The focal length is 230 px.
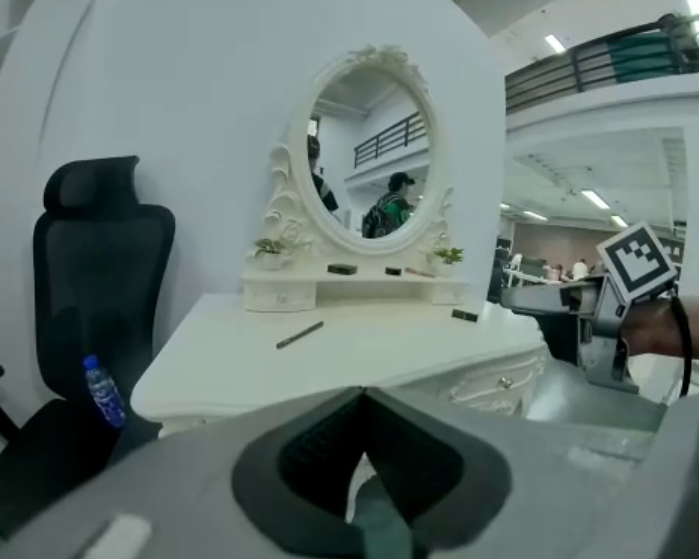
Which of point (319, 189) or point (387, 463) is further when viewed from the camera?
point (319, 189)

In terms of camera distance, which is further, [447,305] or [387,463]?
[447,305]

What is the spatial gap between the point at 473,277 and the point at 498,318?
32.9 centimetres

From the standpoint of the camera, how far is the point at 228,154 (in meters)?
0.59

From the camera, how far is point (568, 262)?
139.79 inches

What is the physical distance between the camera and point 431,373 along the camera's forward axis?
36.4cm

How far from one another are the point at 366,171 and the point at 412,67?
411 millimetres

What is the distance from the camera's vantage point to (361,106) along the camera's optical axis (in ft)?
2.08

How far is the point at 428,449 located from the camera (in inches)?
2.53

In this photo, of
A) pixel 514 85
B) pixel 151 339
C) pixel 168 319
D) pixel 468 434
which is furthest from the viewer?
pixel 514 85

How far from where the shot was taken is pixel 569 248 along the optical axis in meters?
3.50

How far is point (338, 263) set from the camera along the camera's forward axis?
2.277 ft

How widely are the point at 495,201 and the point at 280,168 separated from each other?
93.0 cm

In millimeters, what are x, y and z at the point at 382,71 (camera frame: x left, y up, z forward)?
(-105, 693, 593)

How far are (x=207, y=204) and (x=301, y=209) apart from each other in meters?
0.29

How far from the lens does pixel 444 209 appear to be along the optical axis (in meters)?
0.77

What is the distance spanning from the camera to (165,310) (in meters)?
0.62

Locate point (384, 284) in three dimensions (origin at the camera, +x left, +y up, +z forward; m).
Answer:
(-0.115, -0.018, 0.748)

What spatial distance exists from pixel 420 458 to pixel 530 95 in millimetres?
4114

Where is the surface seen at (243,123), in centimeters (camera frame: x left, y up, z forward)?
(32.4, 47.1, 57.5)

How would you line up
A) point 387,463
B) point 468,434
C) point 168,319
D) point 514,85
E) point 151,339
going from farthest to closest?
point 514,85, point 168,319, point 151,339, point 387,463, point 468,434

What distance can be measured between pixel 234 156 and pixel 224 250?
0.937 ft

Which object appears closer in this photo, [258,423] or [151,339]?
[258,423]
